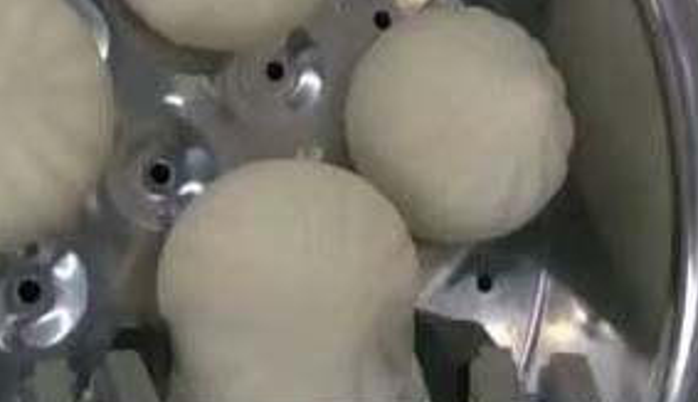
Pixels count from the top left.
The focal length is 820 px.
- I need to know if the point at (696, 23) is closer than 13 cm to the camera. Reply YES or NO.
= NO.
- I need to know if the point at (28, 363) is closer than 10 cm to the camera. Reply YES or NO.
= NO.
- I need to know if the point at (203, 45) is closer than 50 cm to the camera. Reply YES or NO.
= YES.
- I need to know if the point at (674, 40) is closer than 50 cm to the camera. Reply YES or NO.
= YES.
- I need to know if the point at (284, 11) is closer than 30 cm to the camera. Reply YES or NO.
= YES.
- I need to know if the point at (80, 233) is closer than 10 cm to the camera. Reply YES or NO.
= NO.
